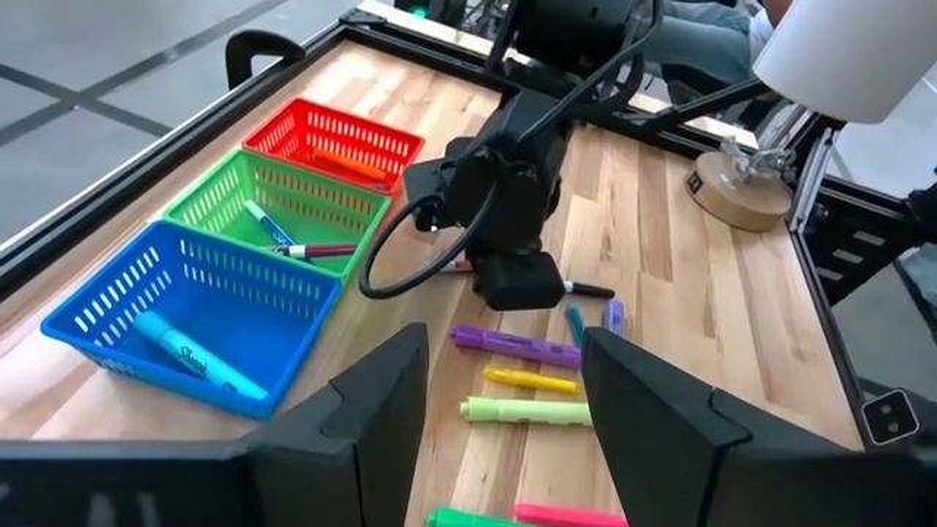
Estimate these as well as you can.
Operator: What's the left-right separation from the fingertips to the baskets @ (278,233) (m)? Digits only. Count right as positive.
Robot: -0.191
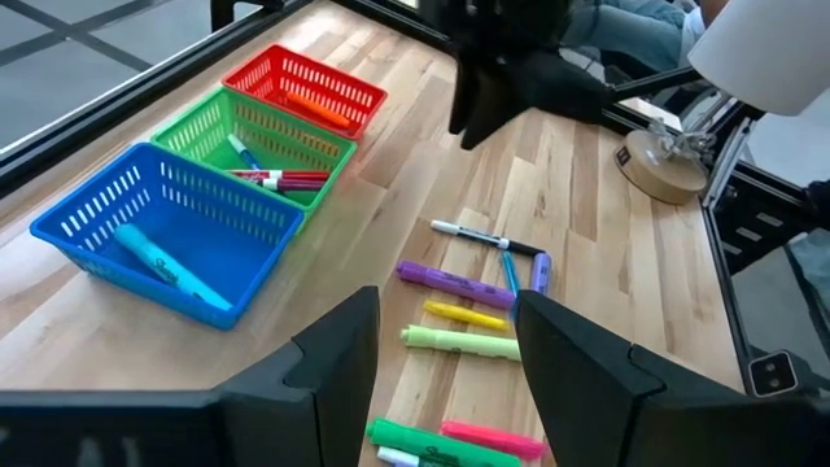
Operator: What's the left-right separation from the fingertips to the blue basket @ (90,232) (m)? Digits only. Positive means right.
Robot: -0.267
